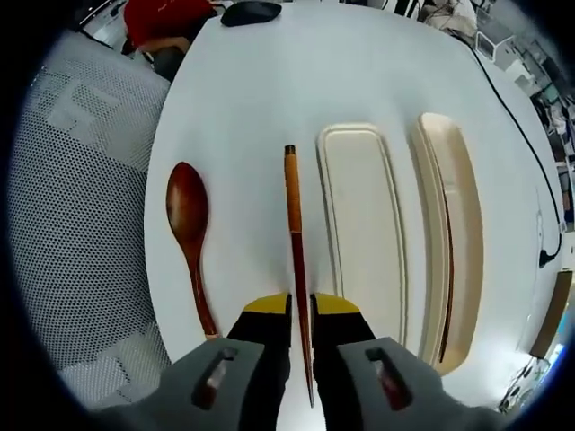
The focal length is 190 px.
[request] What distance separates the surface at (400, 147) from the camera?
[reply] 5.4 inches
[request] What distance separates the surface at (233, 181) from the camera?
[reply] 5.4 inches
[request] What distance separates the surface at (208, 106) from the camera?
[reply] 5.9 inches
[request] What distance separates the surface at (252, 87) from the camera?
[reply] 6.0 inches
[request] What distance separates the surface at (361, 136) from the camera?
[reply] 5.5 inches
[request] What distance separates the surface at (429, 93) from the camera?
[reply] 5.8 inches
[request] Can you tell if the surface at (374, 301) is more than 10 inches away from the camera? Write 1 for yes and 0 for no.
[reply] 0
